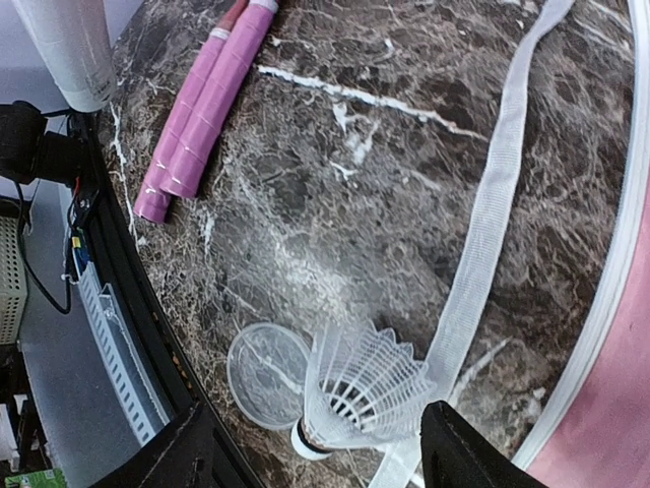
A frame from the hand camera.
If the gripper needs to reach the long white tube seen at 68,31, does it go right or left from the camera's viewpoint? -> Left
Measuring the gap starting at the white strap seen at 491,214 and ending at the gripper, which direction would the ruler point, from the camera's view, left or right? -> Left
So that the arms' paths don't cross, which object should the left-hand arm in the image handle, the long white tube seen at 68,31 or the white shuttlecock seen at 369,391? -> The long white tube
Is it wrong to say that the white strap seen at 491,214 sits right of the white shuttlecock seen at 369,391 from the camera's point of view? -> No
